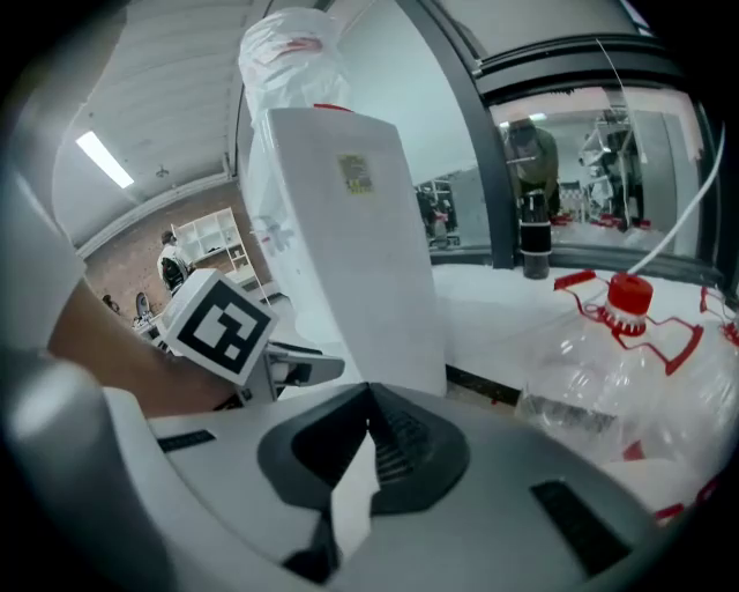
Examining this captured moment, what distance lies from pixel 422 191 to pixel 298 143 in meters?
0.769

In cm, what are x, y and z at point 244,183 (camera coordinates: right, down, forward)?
(-209.3, -186.0, 213.3)

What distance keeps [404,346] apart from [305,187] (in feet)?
1.143

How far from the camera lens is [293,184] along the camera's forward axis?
0.195m

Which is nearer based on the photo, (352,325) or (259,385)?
(259,385)

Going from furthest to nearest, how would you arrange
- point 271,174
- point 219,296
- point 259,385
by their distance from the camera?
1. point 271,174
2. point 259,385
3. point 219,296

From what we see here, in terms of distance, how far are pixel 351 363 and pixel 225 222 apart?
3612 millimetres

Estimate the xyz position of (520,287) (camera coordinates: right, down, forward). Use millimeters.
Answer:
(413, -31, 406)

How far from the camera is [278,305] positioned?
2.553 m

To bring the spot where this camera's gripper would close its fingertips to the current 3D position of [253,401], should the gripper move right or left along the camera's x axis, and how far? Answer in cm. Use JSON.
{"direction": "left", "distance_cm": 9.4}

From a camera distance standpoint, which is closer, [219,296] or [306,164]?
[219,296]

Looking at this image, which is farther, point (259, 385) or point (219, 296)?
point (259, 385)

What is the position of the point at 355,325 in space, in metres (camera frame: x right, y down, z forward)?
(-0.031, 0.046, 0.289)

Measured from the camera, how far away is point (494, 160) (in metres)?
0.390

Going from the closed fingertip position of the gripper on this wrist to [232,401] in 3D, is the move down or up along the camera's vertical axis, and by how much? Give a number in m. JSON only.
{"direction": "down", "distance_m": 0.032}

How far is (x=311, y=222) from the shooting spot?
21.8 cm

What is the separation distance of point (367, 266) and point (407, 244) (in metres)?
0.105

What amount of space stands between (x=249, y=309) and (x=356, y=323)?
186 mm

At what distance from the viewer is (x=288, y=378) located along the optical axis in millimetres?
155

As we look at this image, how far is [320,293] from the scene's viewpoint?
250mm

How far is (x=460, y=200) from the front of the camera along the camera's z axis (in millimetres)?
714

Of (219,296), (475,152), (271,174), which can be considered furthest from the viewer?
(475,152)

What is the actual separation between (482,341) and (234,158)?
13.071 ft

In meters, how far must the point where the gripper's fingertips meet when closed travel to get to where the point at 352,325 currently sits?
0.182

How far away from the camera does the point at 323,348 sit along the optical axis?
311 mm

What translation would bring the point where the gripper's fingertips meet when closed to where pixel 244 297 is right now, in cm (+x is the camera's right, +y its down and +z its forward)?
(-9.4, -5.3, 1.1)

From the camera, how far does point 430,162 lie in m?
0.634
